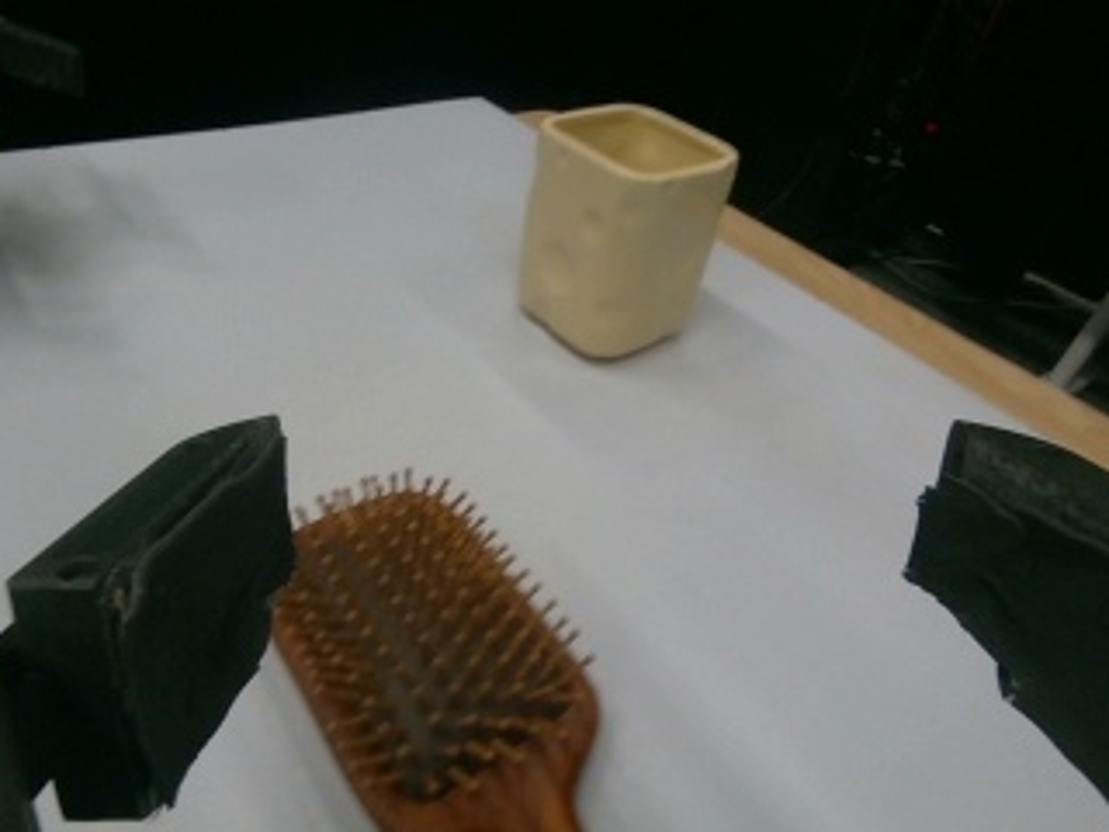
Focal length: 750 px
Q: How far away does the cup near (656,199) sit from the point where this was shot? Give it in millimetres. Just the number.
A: 353
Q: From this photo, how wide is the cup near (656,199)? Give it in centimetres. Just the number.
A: 9.9
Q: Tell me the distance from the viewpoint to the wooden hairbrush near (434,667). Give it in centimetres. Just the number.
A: 23.3
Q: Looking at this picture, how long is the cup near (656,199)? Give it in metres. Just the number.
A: 0.141
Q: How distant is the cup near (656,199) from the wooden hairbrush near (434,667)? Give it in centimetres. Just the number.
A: 23.4
